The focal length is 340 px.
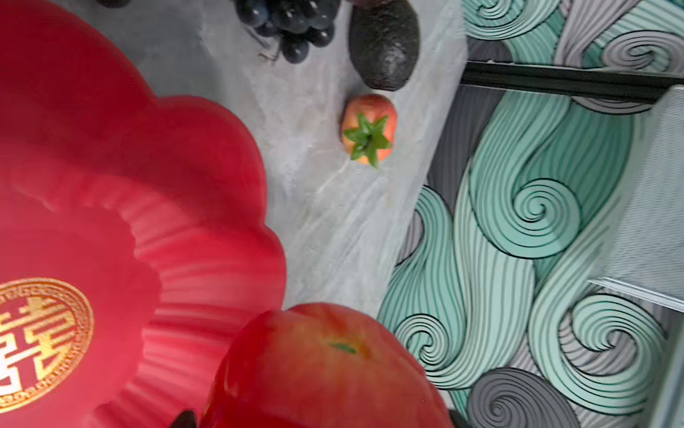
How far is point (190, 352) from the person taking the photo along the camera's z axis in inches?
8.40

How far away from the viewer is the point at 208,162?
0.164 metres

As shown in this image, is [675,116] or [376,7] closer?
[376,7]

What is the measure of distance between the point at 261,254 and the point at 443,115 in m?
0.507

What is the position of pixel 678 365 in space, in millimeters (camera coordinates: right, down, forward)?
(456, 194, 503)

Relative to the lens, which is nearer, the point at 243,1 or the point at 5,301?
the point at 5,301

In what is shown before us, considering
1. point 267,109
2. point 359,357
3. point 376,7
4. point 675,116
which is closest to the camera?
point 359,357

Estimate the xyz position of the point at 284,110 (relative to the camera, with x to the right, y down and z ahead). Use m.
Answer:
(-0.045, -0.074, 0.262)

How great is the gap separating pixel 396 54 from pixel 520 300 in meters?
0.483

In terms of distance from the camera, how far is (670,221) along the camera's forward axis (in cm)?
49.0

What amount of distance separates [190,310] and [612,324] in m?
0.628

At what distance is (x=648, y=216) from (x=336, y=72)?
0.471m

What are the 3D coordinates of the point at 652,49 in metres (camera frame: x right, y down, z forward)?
(0.456, -0.226, 0.557)

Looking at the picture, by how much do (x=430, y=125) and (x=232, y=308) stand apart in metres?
0.457

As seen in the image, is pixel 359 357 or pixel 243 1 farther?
pixel 243 1

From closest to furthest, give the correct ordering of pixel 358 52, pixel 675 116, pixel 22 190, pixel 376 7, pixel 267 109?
pixel 22 190 < pixel 267 109 < pixel 376 7 < pixel 358 52 < pixel 675 116

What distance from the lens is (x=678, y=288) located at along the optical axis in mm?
474

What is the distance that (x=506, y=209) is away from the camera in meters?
0.647

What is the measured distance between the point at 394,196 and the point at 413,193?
8.8cm

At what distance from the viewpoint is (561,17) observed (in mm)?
552

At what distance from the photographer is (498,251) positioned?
63.7cm

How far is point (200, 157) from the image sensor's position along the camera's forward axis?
0.525ft

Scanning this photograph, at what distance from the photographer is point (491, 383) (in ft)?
1.962
